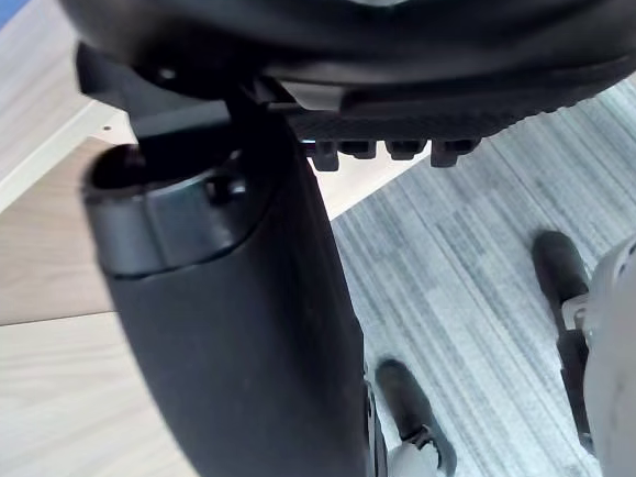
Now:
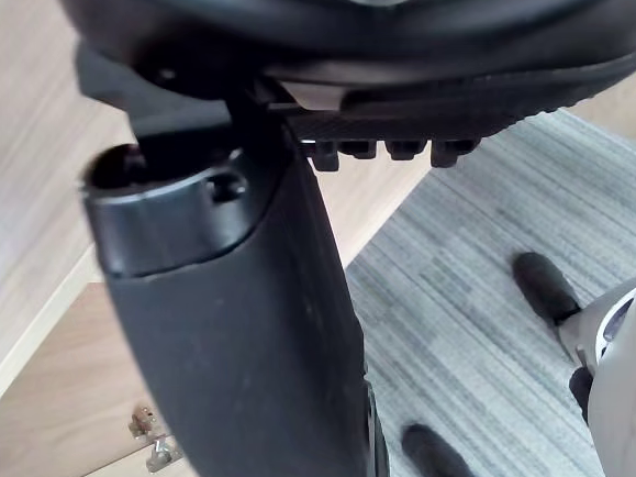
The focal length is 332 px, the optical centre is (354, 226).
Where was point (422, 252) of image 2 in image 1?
[445, 203]
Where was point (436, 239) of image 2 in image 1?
[464, 194]
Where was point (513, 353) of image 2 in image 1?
[507, 322]
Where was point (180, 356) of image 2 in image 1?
on the gripper
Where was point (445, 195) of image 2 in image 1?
[487, 152]
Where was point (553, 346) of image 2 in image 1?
[549, 326]
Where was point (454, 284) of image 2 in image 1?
[468, 242]
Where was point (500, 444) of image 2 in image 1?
[468, 398]
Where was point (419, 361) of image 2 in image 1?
[412, 304]
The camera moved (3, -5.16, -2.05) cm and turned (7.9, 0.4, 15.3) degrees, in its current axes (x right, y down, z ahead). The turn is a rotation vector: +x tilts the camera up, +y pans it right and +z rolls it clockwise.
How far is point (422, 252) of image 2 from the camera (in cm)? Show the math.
Match in image 1: (445, 203)
Lens distortion: small
Corrected for the turn = (445, 203) rotated by (-7.9, -0.4, -15.3) degrees = (439, 226)
Parallax in y = 226 - 252 = -26 px
Pixels from centre = 226 - 226 = 0 px
Depth = (focal length · move down - pixels from centre · move ahead) / parallax = (332 · (-5.16) - 0 · (-2.05)) / (-26) = (-1713.12 - 0) / (-26) = -1713.12 / (-26) = 65.9 cm
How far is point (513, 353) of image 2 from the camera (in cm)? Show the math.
Match in image 1: (507, 322)
Lens distortion: small
Corrected for the turn = (507, 322) rotated by (-7.9, -0.4, -15.3) degrees = (537, 327)
Parallax in y = 327 - 353 = -26 px
Pixels from centre = 327 - 226 = 101 px
Depth = (focal length · move down - pixels from centre · move ahead) / parallax = (332 · (-5.16) - 101 · (-2.05)) / (-26) = (-1713.12 - (-207.05)) / (-26) = -1506.07 / (-26) = 57.9 cm
